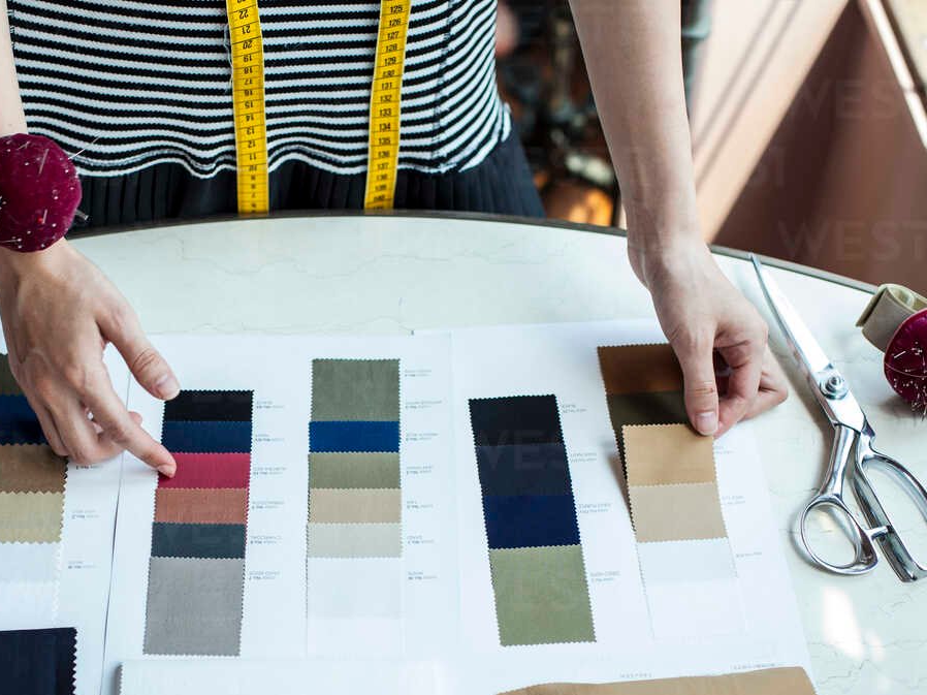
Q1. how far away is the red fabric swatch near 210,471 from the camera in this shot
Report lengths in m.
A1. 1.111 meters

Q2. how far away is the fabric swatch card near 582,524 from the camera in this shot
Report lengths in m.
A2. 1.094 meters

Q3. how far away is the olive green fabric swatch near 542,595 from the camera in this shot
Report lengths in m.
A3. 1.063 meters

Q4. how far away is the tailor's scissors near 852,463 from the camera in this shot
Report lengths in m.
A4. 1.128 meters

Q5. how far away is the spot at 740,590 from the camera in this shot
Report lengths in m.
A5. 1.071 meters

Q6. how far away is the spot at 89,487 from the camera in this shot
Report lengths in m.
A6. 1.104 meters

